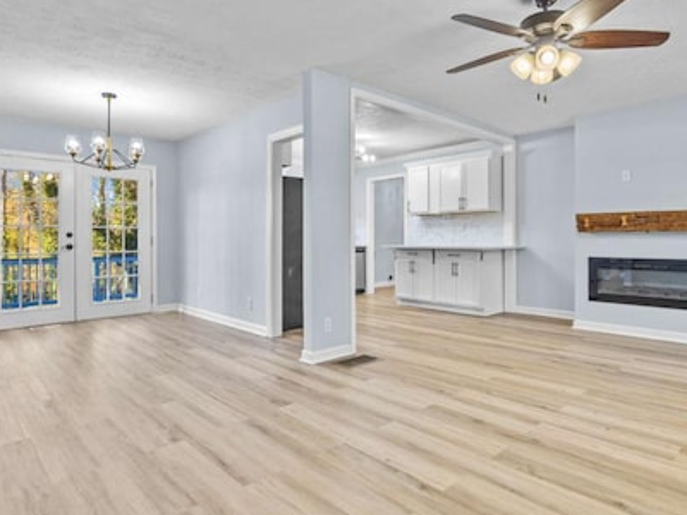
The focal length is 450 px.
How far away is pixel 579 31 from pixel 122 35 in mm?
3045

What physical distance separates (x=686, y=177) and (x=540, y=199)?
6.27 feet

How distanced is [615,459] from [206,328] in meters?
4.46

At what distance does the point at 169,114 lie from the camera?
5380 mm

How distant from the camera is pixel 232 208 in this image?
18.7ft

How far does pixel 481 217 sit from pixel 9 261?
6251 millimetres

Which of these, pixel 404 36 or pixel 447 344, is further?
pixel 447 344

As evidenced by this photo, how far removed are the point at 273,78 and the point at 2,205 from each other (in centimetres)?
386

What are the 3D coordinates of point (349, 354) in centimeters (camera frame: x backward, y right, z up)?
(-422, 8, -88)

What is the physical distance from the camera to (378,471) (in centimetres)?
217

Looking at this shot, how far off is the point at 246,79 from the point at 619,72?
3.33 meters

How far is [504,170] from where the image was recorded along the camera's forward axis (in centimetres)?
642

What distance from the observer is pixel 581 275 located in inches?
204

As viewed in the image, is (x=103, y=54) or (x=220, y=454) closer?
(x=220, y=454)

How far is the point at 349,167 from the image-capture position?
4.21 meters

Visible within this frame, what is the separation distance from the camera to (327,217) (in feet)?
13.3

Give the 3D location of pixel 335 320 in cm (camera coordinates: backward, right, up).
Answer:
(-416, -5, -56)

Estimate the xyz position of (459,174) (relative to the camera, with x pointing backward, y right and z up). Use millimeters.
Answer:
(-6602, 1753, 1250)

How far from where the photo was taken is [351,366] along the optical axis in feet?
12.7

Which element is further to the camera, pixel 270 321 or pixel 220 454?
pixel 270 321

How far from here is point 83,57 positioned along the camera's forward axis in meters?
3.72

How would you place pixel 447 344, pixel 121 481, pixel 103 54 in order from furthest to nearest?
1. pixel 447 344
2. pixel 103 54
3. pixel 121 481

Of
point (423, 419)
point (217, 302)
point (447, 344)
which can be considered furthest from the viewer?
point (217, 302)
